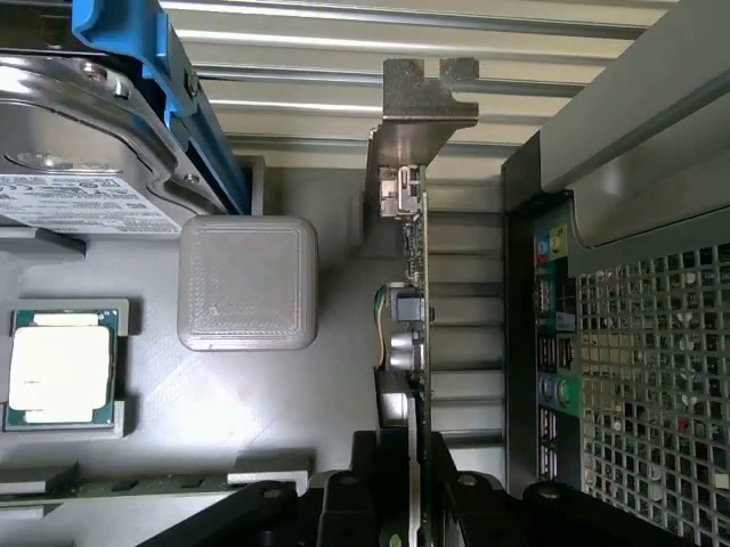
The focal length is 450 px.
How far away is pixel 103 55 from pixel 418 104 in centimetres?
6.4

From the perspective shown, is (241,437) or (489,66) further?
(489,66)

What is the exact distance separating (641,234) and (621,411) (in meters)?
0.064

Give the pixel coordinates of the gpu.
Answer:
(411, 309)

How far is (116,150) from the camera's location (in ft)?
0.377

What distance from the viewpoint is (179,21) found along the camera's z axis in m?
0.250

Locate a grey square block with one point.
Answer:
[249, 284]

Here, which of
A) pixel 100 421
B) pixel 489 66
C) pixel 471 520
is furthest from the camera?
pixel 489 66

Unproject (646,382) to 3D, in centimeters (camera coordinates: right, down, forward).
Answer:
(9.5, 3.5, 15.0)

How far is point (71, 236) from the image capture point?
208 mm

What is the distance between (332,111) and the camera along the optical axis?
0.251 m

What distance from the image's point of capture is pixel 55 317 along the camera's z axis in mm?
207

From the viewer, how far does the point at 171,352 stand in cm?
22.1

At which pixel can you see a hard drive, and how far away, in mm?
(69, 149), 114 mm

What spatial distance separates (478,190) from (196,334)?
0.648 feet

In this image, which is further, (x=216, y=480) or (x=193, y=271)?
(x=216, y=480)

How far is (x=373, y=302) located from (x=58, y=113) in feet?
0.531

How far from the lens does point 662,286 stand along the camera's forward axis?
14.4 cm

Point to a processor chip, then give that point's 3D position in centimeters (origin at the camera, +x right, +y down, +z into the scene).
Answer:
[63, 369], at (-13.7, 4.1, 20.2)

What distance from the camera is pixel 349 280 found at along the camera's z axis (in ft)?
0.768

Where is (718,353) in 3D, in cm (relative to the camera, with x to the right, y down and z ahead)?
(9.7, 2.1, 12.2)
